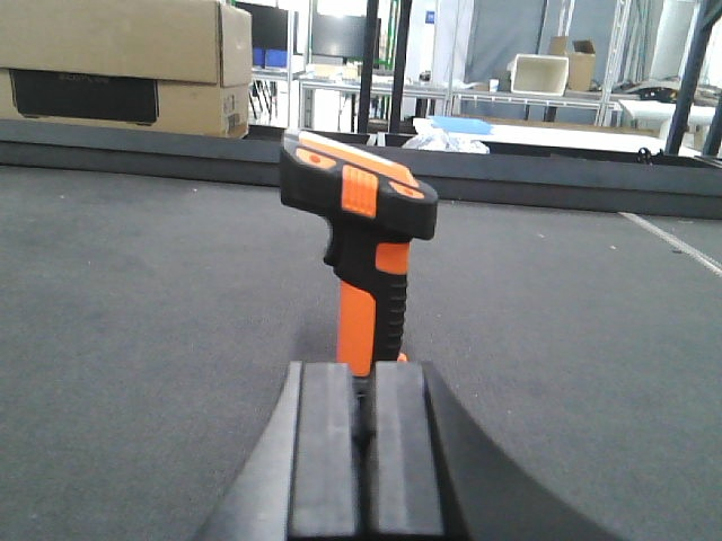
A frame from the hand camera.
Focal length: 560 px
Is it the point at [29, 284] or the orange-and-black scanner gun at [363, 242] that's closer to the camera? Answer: Looks like the orange-and-black scanner gun at [363, 242].
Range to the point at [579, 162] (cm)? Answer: The camera is 94.5cm from the point at [579, 162].
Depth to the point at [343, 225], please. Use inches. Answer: Its depth is about 13.3in.
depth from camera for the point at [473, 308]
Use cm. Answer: It's 56.0cm away.
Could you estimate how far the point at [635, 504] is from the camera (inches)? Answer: Depth: 12.7in.
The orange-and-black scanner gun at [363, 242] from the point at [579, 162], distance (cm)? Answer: ~72.0cm
